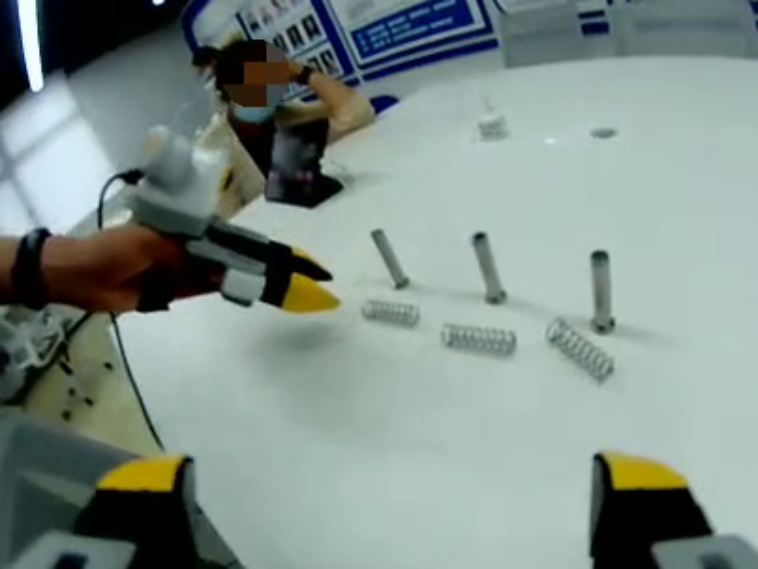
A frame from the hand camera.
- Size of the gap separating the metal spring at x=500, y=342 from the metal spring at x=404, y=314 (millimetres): 33
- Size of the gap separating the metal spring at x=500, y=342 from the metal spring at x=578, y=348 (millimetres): 22
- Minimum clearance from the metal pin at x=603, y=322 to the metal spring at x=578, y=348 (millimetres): 13
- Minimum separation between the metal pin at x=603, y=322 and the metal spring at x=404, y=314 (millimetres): 133
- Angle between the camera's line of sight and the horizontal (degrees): 32
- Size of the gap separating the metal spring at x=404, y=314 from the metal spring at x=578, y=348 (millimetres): 105
